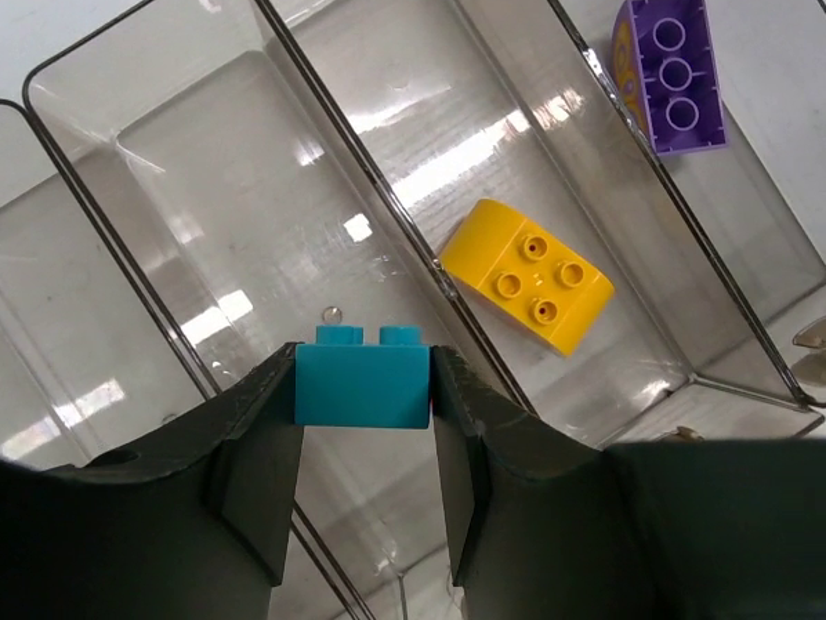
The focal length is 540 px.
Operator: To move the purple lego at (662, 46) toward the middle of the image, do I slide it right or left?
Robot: left
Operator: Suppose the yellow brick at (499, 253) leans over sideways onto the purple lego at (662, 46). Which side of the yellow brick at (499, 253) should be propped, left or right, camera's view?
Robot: right
